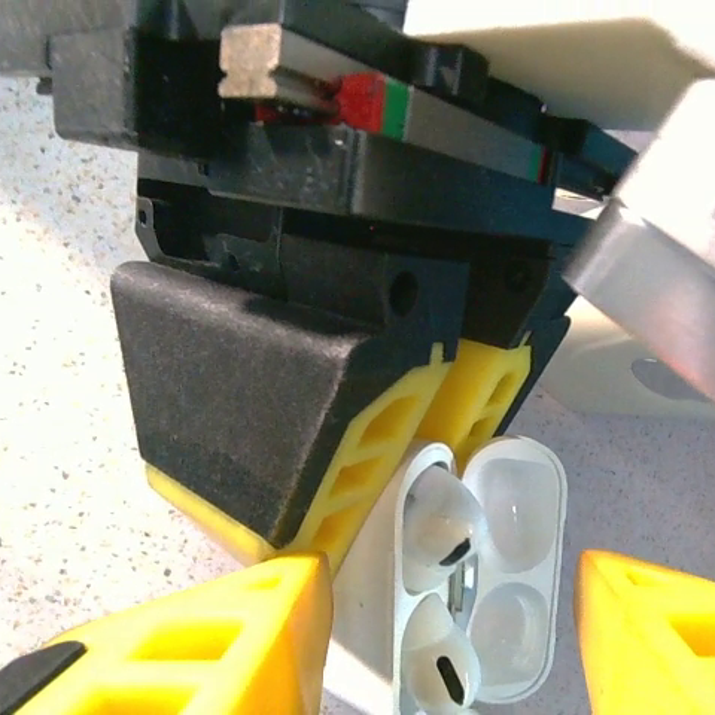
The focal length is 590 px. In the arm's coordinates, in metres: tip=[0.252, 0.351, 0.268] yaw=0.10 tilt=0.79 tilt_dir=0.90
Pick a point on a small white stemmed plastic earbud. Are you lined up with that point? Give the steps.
Small white stemmed plastic earbud: pixel (444, 520)
Where the gripper would land if lowered vertically: (412, 563)
Error right in the picture ≈ 0.006 m
Error up in the picture ≈ 0.006 m
Picture right, in the arm's axes = (cos(yaw), sin(yaw)) = (cos(0.10), sin(0.10)) = (0.995, 0.100)
Picture up, in the arm's axes = (-sin(yaw), cos(yaw)) = (-0.100, 0.995)
Move = error right × picture right + error up × picture up = 0.006 × (0.995, 0.100) + 0.006 × (-0.100, 0.995) = (0.005, 0.007) m
New position = tip + move = (0.252, 0.351) + (0.005, 0.007) = (0.257, 0.358) m
Distance to move = √(0.005² + 0.007²) = 0.009 m
Lined up (within 0.02 m)? 0.009 < 0.02, so yes
